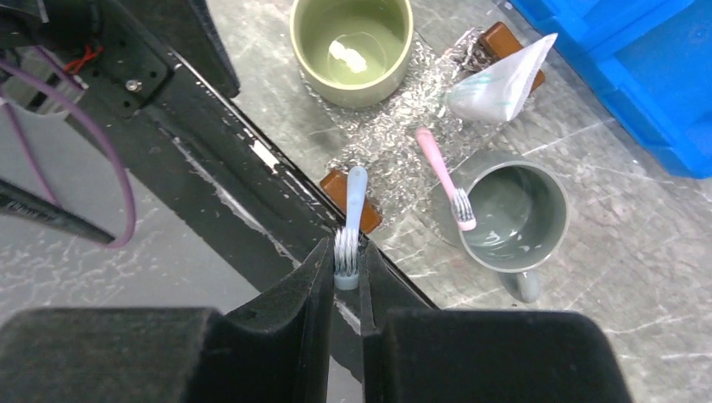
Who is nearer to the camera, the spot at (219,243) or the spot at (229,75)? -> spot at (229,75)
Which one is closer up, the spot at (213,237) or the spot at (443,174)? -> spot at (443,174)
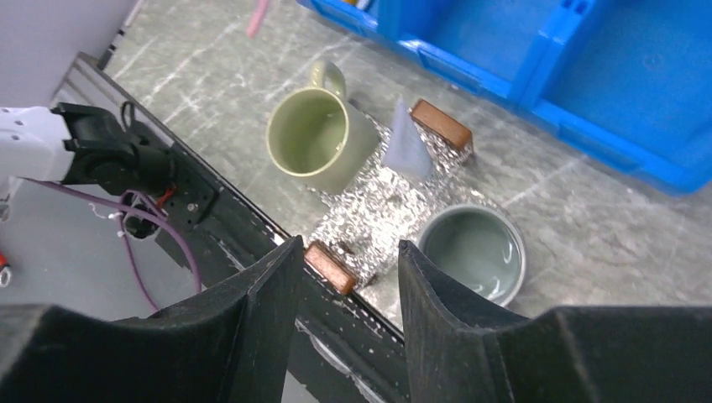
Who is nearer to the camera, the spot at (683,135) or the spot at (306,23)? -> spot at (683,135)
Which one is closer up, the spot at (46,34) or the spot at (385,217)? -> spot at (385,217)
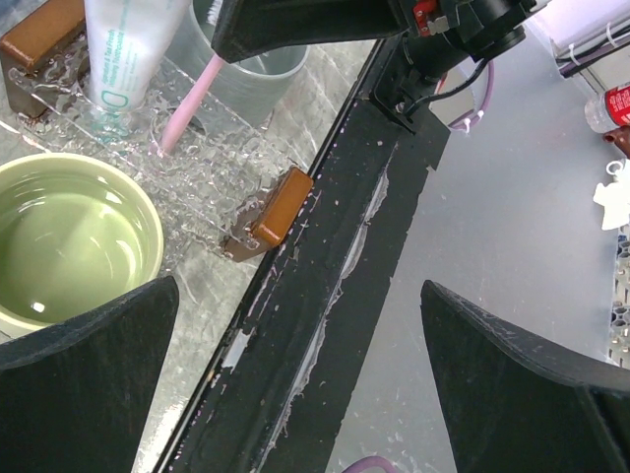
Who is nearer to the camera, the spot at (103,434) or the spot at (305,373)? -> spot at (103,434)
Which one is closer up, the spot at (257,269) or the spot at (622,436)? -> spot at (622,436)
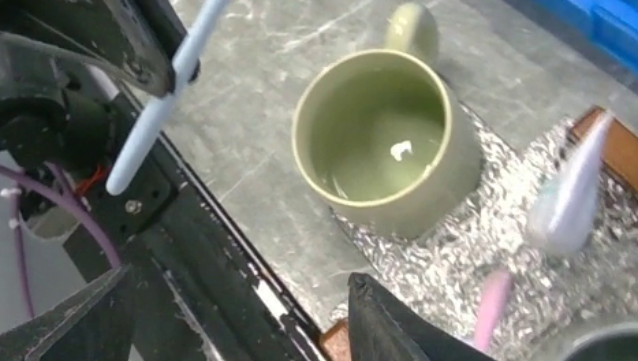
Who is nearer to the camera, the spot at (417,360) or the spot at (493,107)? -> spot at (417,360)
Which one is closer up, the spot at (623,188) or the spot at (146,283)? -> spot at (623,188)
